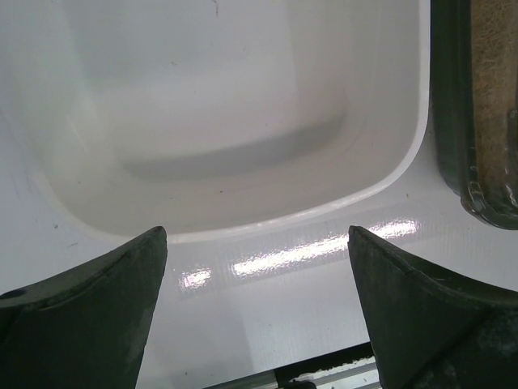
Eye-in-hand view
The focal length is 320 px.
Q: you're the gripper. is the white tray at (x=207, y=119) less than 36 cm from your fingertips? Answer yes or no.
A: yes
